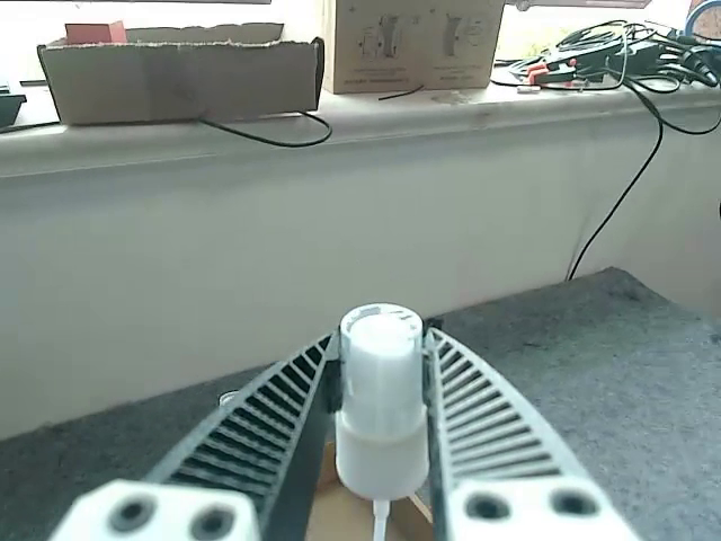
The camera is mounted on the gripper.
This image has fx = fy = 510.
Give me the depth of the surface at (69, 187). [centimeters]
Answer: about 39.3 centimeters
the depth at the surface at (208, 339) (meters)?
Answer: about 0.508 meters
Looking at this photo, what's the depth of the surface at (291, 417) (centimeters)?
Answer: about 10.6 centimeters
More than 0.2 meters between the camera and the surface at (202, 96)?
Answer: yes
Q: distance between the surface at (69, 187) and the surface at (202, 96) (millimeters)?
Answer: about 128 millimeters
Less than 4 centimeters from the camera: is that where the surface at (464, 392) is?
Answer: no
